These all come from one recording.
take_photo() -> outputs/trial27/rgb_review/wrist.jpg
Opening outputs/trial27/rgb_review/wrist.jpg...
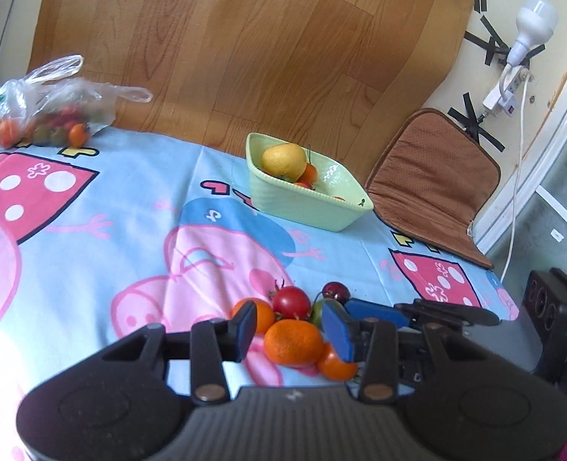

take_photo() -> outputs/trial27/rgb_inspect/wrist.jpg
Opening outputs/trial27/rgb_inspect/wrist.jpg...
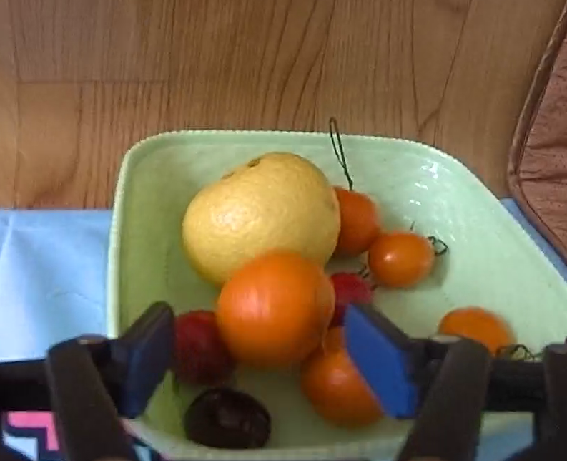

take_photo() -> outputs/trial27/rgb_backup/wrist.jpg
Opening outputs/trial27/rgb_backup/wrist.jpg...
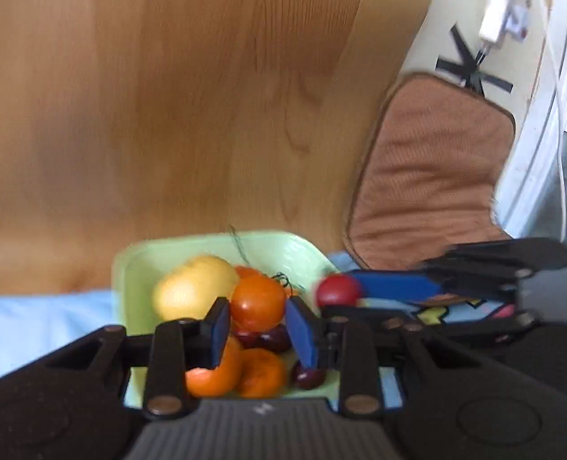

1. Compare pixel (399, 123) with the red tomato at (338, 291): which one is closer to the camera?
the red tomato at (338, 291)
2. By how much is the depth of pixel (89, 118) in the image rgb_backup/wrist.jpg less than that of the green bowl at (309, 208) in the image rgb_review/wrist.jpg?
11.7 centimetres
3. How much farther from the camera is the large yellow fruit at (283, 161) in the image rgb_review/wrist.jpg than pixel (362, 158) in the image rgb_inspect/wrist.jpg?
10.9 centimetres
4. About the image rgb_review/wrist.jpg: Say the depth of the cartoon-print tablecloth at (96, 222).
22.4 centimetres
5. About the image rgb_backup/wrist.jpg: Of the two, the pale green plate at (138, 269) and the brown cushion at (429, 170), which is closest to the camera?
the pale green plate
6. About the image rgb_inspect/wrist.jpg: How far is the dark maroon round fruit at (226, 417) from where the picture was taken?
16.1 centimetres
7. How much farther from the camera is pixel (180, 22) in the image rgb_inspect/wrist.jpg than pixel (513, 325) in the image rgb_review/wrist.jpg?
9.7 centimetres
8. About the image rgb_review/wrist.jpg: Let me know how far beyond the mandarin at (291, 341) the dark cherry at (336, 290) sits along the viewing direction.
7.8 centimetres
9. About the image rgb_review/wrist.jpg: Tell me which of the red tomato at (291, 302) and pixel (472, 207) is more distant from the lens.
pixel (472, 207)
